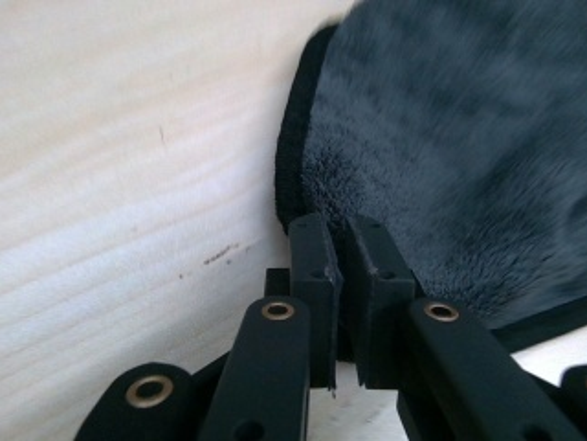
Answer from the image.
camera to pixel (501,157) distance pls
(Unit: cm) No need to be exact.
About 15 cm

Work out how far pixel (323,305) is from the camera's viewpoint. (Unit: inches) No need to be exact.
About 3 in

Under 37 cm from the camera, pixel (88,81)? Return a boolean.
True

